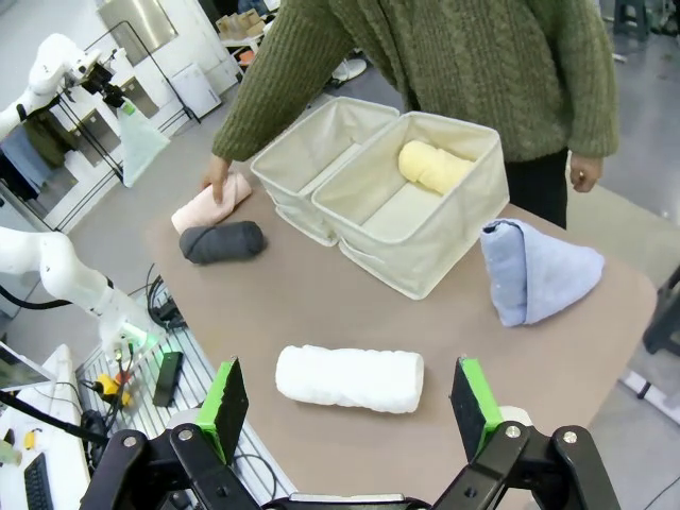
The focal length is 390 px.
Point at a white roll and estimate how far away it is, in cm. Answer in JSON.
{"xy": [380, 381], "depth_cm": 47.4}
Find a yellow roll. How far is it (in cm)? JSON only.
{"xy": [428, 165], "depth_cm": 68.2}
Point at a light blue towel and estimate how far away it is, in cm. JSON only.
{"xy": [542, 273], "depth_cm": 44.7}
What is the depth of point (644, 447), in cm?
87.5
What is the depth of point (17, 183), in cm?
303.2
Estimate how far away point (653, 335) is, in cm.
100.7
